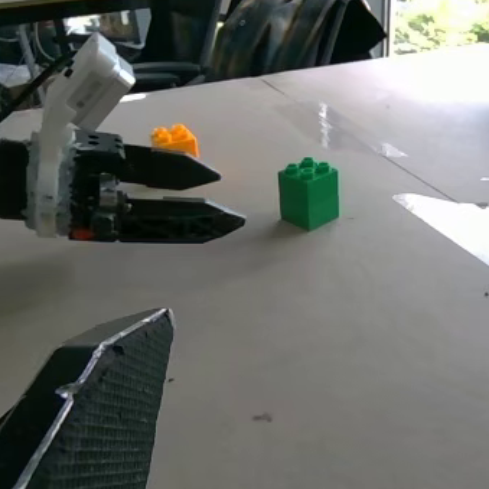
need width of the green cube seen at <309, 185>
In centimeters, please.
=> 4.1
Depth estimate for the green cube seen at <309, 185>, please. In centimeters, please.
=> 39.2
